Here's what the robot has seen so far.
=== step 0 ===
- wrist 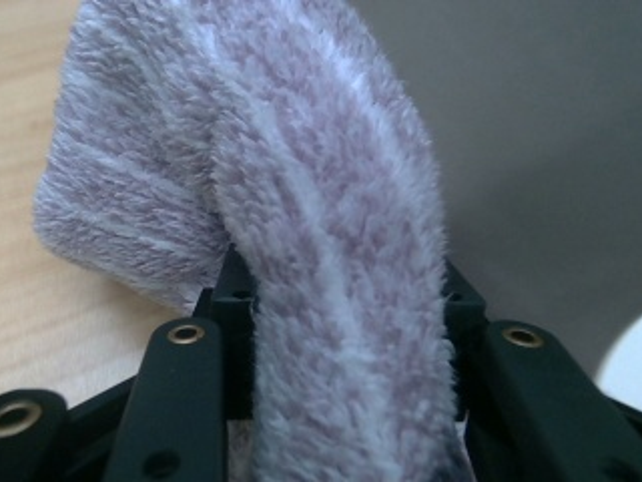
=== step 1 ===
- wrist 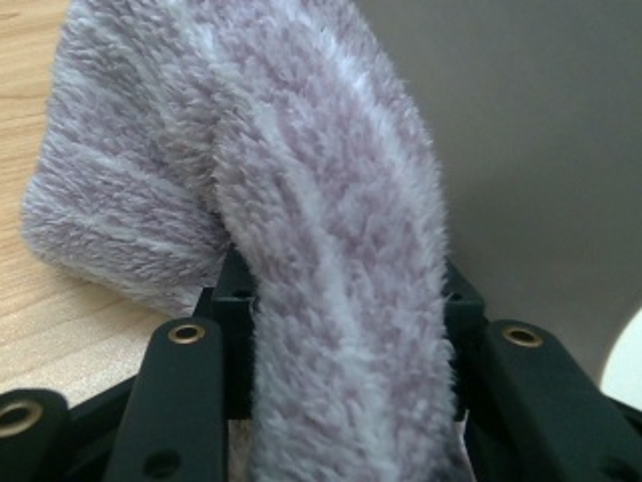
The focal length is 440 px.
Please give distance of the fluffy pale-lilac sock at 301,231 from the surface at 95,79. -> 59 millimeters
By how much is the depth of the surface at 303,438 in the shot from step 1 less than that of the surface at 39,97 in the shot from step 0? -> 121 millimeters
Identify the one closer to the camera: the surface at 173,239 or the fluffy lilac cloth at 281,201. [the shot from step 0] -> The fluffy lilac cloth at 281,201
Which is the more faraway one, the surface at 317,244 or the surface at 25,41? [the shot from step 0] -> The surface at 25,41
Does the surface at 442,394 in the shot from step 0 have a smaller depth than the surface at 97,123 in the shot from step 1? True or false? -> True
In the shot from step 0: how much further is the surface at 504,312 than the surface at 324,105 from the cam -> 45 millimeters
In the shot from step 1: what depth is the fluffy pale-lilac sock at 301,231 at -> 73 millimeters
